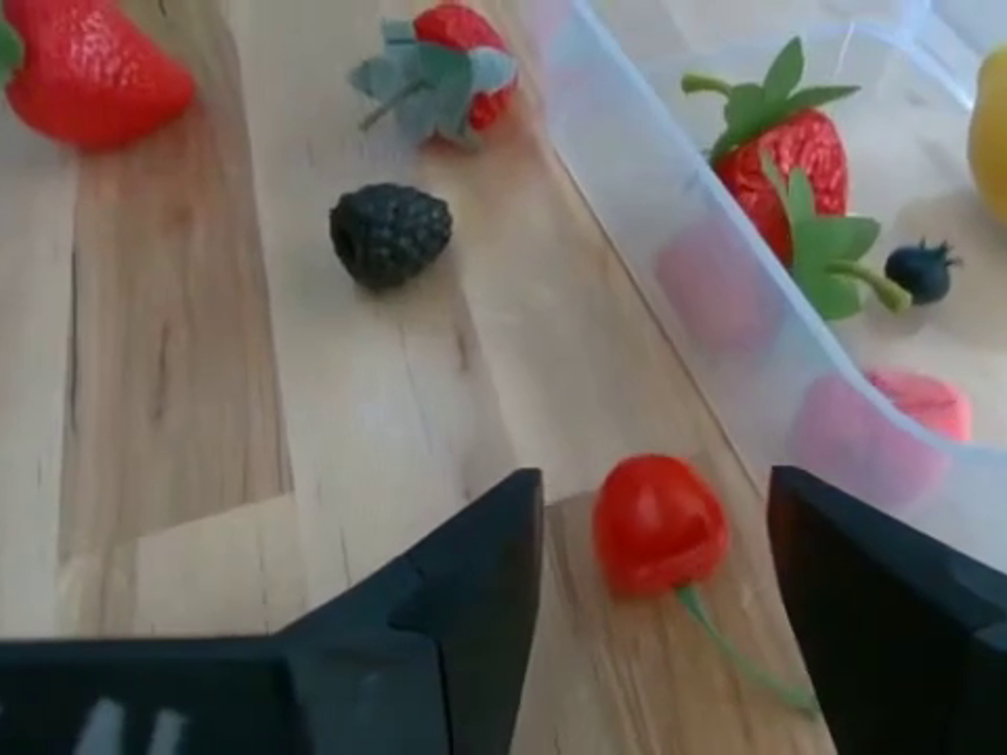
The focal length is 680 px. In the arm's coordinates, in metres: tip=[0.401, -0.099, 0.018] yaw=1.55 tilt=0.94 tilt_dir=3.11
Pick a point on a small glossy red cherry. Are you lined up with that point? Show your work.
Small glossy red cherry: at (655, 521)
Going straight down, the gripper lands at: (658, 518)
Offset right in the picture ~ -0.001 m
Offset up in the picture ~ 0.000 m
Picture right, in the arm's axes = (cos(yaw), sin(yaw)) = (cos(1.55), sin(1.55)) = (0.021, 1.000)
Picture up, in the arm's axes = (-sin(yaw), cos(yaw)) = (-1.000, 0.021)
Move = offset right * picture right + offset up * picture up = -0.001 * (0.021, 1.000) + 0.000 * (-1.000, 0.021) = (0.000, -0.001) m
Target = tip + move = (0.401, -0.099) + (0.000, -0.001) = (0.401, -0.100) m
Length of the move = sqrt(0.000**2 + (-0.001)**2) = 0.001 m
Lined up (within 0.02 m)? 0.001 < 0.02, so yes
